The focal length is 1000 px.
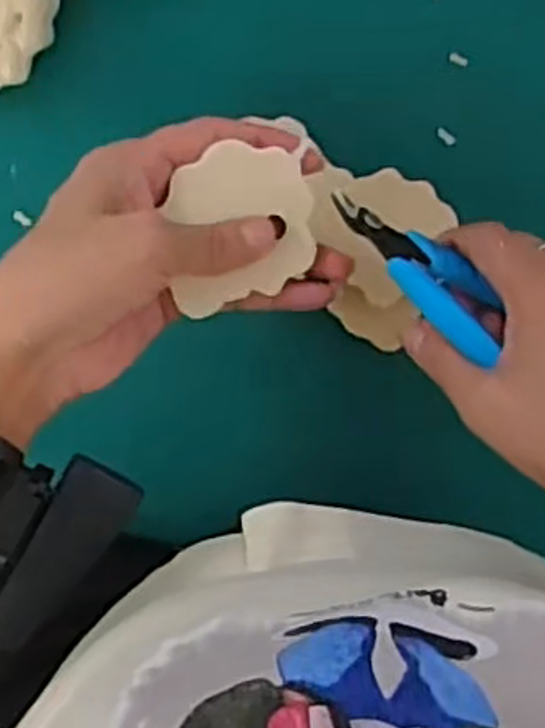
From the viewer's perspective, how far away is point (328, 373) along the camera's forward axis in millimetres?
474

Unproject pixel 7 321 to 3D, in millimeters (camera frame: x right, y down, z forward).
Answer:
(-85, -14, 330)

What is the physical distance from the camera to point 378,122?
0.487 m

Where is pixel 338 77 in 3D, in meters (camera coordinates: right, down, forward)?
(0.033, -0.142, 0.488)

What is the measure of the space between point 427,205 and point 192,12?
0.488 feet

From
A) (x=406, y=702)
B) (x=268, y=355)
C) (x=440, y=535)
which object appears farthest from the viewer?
(x=268, y=355)

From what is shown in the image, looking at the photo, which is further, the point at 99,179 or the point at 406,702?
the point at 99,179

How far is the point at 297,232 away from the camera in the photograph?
1.250 ft

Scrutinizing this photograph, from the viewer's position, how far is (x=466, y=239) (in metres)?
0.379

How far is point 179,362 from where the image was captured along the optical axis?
46.2cm

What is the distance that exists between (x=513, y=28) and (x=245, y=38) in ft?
0.431

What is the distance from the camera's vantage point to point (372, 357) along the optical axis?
47.5 centimetres

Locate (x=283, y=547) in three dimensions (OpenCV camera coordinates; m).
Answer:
(0.005, 0.071, 0.396)

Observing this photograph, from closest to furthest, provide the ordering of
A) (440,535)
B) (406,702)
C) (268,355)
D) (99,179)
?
(406,702) → (99,179) → (440,535) → (268,355)

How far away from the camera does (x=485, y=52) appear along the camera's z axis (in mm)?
481

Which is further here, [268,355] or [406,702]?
[268,355]

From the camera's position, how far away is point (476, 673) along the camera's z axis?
264 mm

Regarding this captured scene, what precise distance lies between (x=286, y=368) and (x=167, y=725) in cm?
26.3

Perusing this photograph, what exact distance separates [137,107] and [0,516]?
0.731 ft

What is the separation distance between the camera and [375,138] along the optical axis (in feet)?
1.596

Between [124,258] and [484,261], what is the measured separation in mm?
131

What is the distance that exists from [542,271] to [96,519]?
0.601 ft
